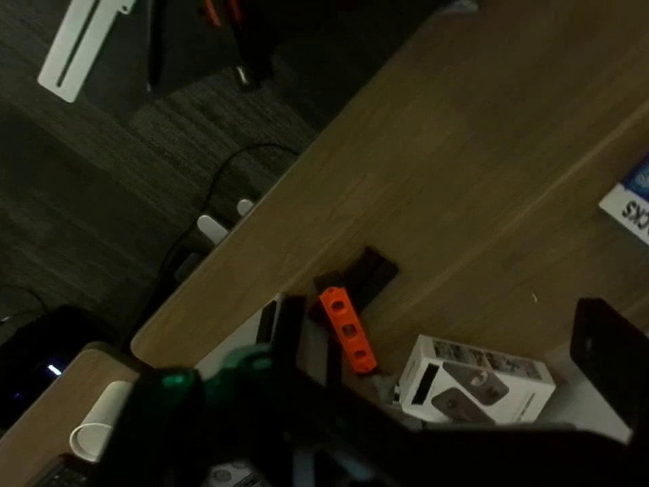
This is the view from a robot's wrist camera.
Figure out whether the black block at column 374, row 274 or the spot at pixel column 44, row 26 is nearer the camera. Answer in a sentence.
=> Of the black block at column 374, row 274 and the spot at pixel column 44, row 26, the one nearer the lens is the black block at column 374, row 274.
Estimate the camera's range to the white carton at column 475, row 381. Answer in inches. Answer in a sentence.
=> Looking through the camera, the white carton at column 475, row 381 is about 32.0 inches away.
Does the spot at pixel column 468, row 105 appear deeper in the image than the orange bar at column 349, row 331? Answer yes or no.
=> No
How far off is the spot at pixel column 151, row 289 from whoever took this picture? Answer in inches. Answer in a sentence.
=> From the viewpoint of this photo, the spot at pixel column 151, row 289 is 63.2 inches away.
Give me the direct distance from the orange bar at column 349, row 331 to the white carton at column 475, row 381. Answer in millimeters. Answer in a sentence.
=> The real-world distance between the orange bar at column 349, row 331 and the white carton at column 475, row 381 is approximately 227 millimeters.
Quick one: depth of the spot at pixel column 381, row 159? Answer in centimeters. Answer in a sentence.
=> The camera is separated from the spot at pixel column 381, row 159 by 69.3 centimeters.
